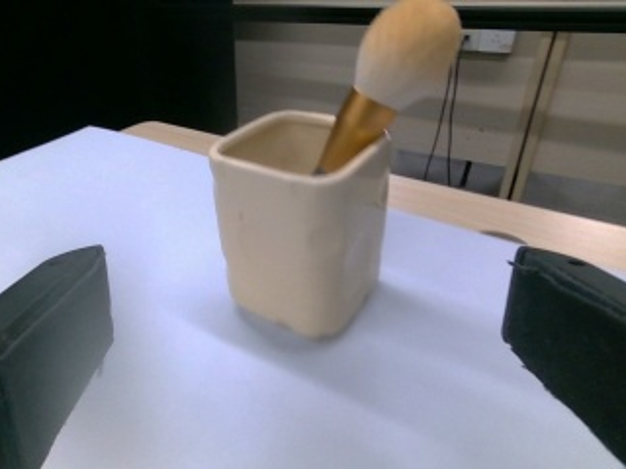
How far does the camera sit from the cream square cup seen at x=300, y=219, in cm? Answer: roughly 20.2cm
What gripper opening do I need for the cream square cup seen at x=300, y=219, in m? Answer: roughly 0.094m
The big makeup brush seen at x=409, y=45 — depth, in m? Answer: roughly 0.191m
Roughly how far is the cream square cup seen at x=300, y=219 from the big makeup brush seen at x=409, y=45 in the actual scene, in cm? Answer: roughly 9.3cm
